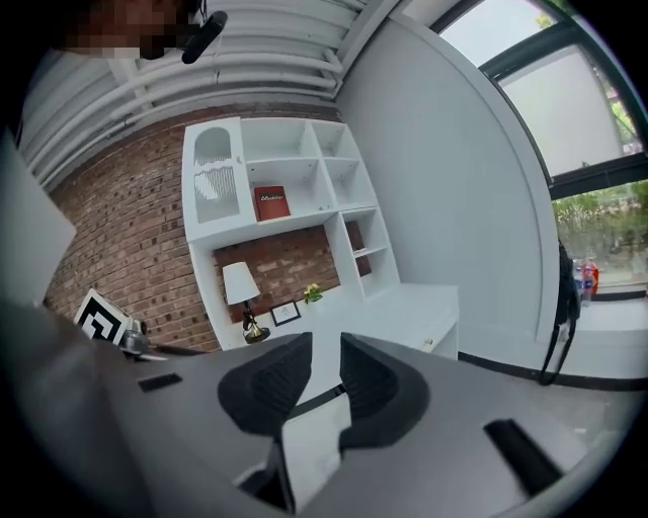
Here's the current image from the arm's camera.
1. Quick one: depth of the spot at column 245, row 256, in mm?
872
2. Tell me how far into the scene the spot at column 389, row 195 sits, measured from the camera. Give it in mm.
1127
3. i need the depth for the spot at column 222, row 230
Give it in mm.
551
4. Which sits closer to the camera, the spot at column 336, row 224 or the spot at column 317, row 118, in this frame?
spot at column 336, row 224
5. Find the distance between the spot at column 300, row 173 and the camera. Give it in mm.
872
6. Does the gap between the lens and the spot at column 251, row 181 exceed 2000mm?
No.
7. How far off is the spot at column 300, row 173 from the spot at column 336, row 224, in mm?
399
